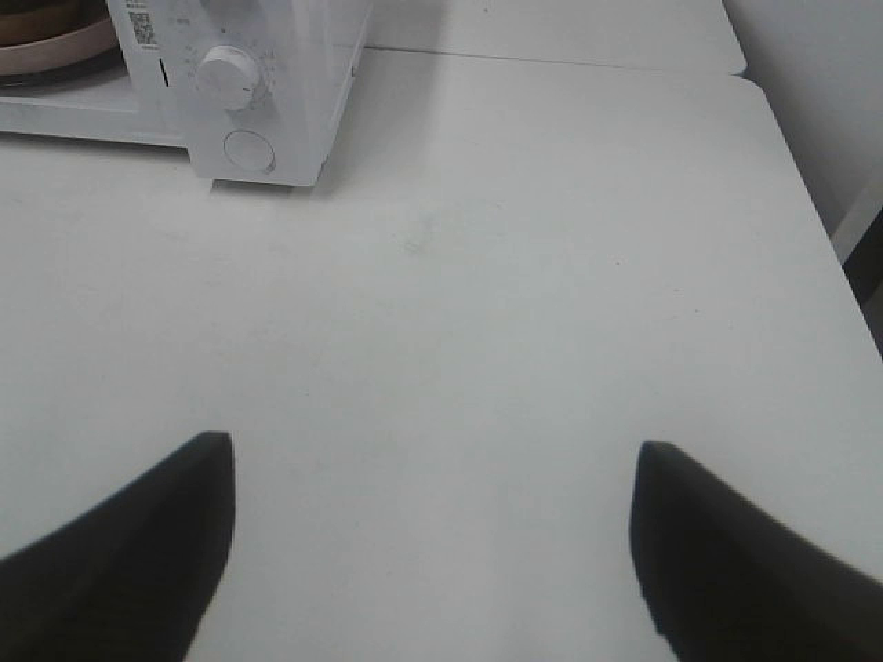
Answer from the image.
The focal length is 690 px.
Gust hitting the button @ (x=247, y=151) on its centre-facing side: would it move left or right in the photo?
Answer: Left
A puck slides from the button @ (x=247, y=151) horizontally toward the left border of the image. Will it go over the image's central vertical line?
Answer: No
